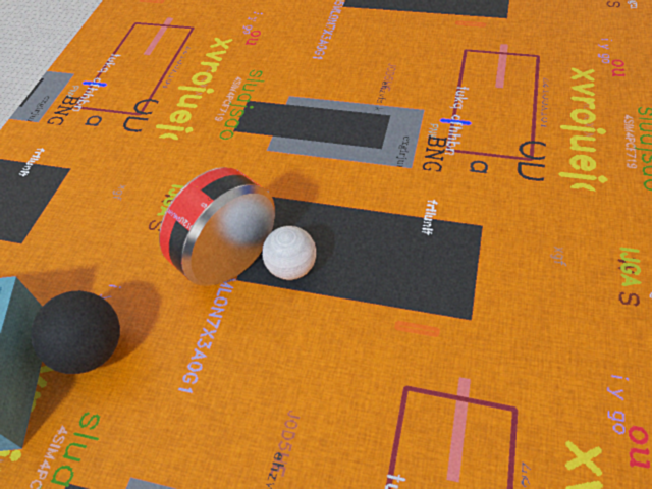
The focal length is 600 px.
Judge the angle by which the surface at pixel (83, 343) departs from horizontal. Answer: Approximately 56 deg
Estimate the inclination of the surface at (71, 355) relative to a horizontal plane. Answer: Approximately 64 deg
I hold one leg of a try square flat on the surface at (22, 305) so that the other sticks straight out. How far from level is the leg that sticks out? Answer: Approximately 0 deg
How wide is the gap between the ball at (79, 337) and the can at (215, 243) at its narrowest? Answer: Approximately 0.049 m
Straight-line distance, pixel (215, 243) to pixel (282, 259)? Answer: Approximately 0.049 m
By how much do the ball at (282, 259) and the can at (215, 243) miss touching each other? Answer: Approximately 0.004 m
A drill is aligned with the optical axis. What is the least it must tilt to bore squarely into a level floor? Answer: Approximately 37 deg
